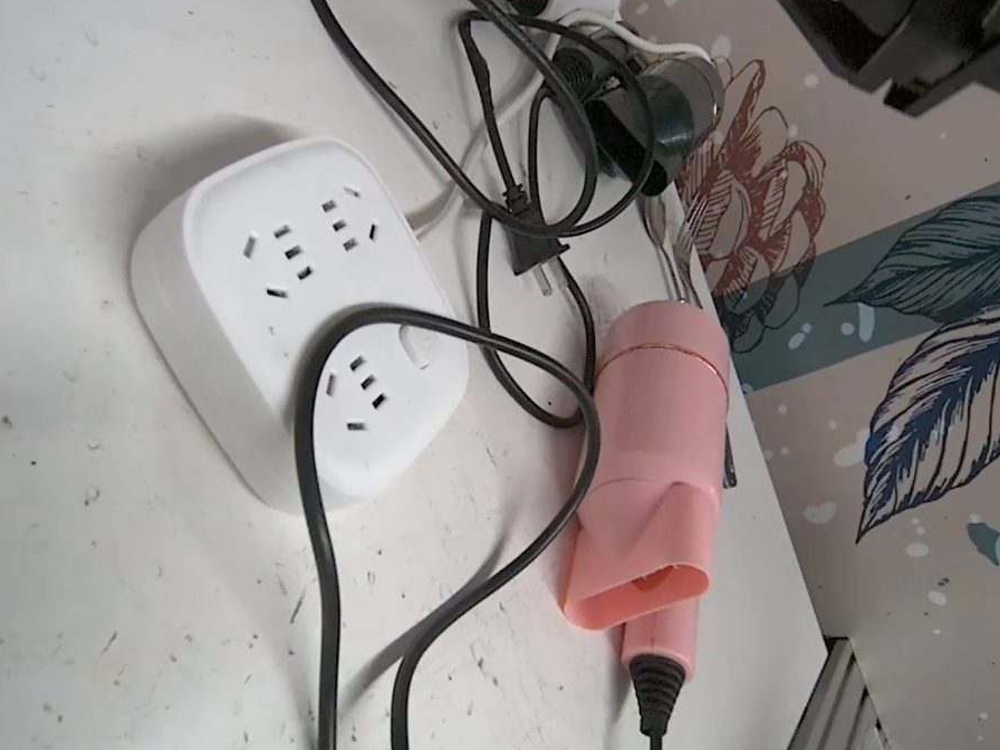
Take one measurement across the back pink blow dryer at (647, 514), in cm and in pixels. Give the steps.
True span ≈ 16.8 cm
Edges: (624, 664), (680, 304)
Apparent span = √((680 - 624)² + (664 - 304)²) = 364 px
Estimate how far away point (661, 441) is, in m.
0.326
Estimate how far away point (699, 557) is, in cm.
29.2
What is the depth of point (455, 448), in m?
0.303
